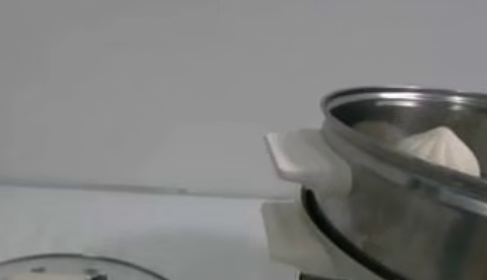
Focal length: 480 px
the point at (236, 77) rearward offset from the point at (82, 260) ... 16.8 cm
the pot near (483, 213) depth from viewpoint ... 24.2 cm
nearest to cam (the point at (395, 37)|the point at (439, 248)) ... The point at (439, 248)
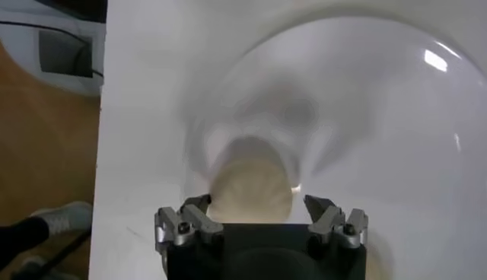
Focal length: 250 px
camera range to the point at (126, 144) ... 26.1 cm
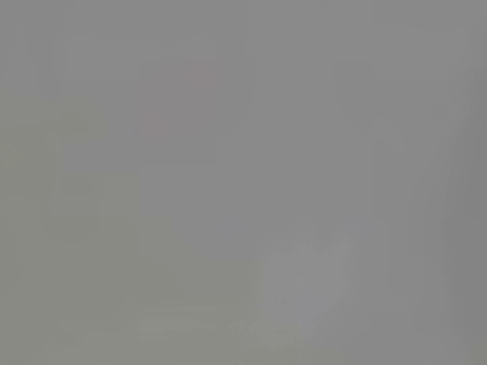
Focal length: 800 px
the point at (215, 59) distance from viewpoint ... 61.3 cm
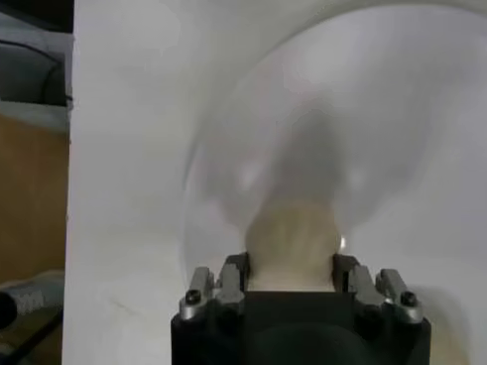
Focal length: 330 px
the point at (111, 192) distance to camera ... 26.7 cm
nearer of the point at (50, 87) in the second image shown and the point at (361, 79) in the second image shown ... The point at (361, 79) in the second image shown
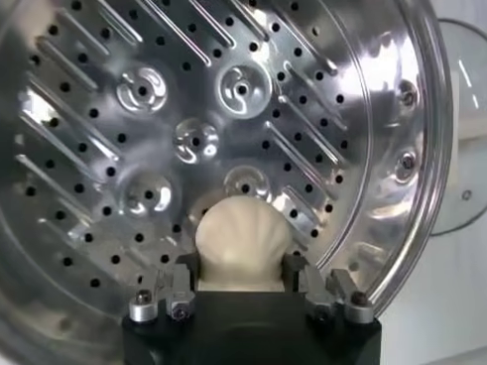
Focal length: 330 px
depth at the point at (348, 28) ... 23.9 cm
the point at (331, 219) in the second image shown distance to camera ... 16.5 cm
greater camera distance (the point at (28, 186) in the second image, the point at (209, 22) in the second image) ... The point at (28, 186) in the second image
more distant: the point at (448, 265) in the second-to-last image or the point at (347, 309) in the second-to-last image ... The point at (448, 265) in the second-to-last image
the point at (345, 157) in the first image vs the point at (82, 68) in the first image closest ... The point at (345, 157) in the first image
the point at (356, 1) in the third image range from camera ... 60.9 cm
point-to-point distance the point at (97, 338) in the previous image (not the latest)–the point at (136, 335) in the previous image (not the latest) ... 3.2 cm
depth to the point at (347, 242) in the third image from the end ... 61.2 cm
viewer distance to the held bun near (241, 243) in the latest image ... 22.6 cm
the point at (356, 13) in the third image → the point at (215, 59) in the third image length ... 11.2 cm
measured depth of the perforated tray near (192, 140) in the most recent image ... 23.3 cm
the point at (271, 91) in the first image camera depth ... 68.8 cm
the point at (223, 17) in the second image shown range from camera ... 24.9 cm
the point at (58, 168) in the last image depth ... 21.2 cm
